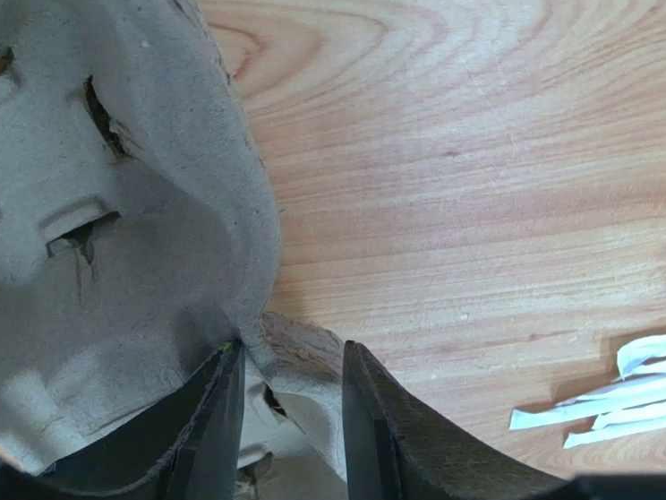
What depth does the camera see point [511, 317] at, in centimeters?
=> Close to 23.7 centimeters.
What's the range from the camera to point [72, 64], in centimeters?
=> About 14.4 centimeters.
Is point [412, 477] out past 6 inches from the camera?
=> no
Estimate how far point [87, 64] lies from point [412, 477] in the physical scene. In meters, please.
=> That's roughly 0.127 meters.
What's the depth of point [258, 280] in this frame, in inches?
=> It's about 5.4 inches away.
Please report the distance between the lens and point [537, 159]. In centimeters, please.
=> I'd say 20.3 centimeters.
